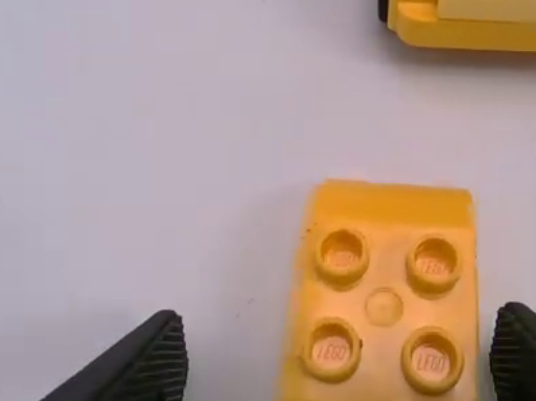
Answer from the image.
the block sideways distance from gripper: 7 mm right
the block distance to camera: 88 mm
